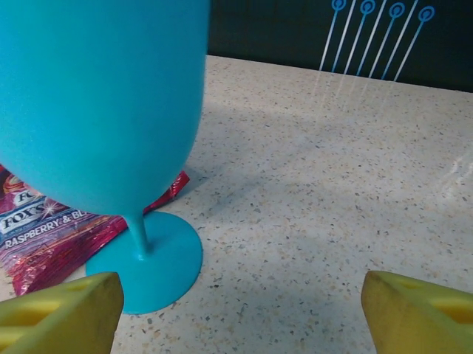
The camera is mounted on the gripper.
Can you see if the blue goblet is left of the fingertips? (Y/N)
Y
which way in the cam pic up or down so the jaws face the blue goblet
Up
